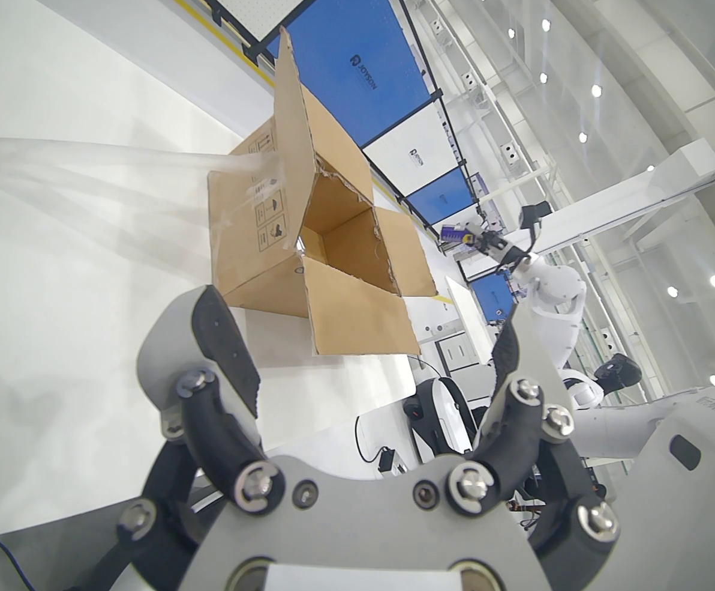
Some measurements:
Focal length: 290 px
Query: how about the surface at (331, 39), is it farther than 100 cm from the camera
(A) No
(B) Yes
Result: B
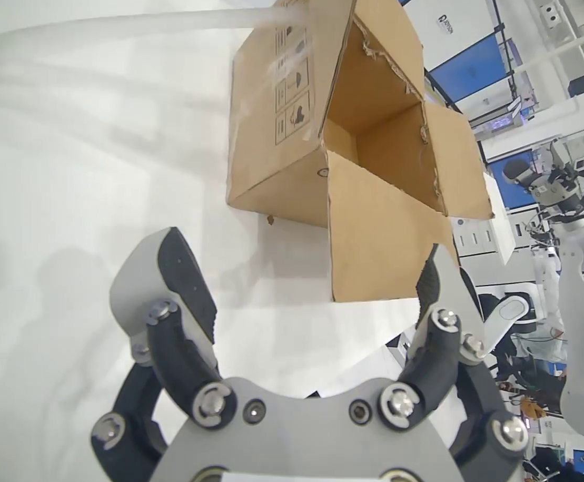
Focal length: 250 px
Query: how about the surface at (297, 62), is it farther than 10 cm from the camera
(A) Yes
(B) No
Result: A
